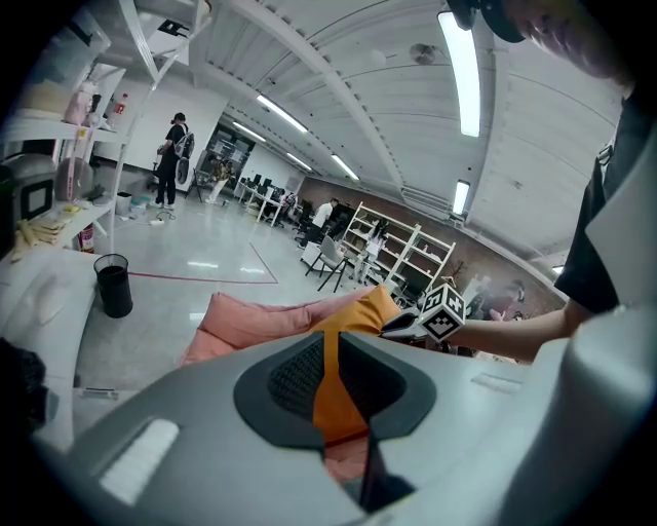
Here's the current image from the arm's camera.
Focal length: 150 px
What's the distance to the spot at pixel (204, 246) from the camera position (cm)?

About 175 centimetres

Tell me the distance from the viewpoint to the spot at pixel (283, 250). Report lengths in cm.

About 311 centimetres

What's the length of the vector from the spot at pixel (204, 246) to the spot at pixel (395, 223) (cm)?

About 433 centimetres

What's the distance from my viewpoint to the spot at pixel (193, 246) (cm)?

About 160 centimetres

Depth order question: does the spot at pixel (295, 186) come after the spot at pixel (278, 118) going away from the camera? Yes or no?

Yes

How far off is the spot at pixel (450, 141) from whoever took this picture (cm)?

About 157 centimetres

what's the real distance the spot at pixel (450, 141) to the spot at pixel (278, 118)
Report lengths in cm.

About 385 centimetres

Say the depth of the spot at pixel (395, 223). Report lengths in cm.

About 412 centimetres

